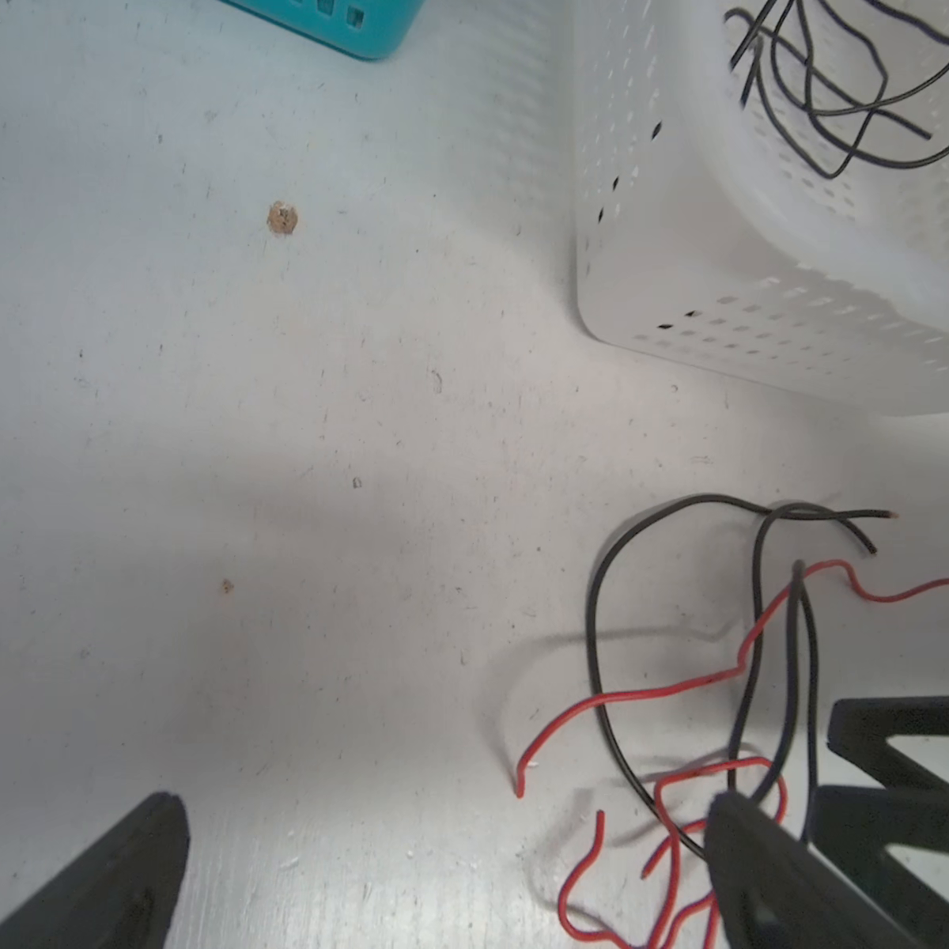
**Question:** Assuming the gripper stays put, which way should the white basket at x=935, y=288 be moved to align with it? Answer left or right.
**Answer:** Left.

**Question:** Direction to move the small crumb at x=281, y=212 so it's aligned with the gripper (right/left, image frame)?
**Answer:** Right.

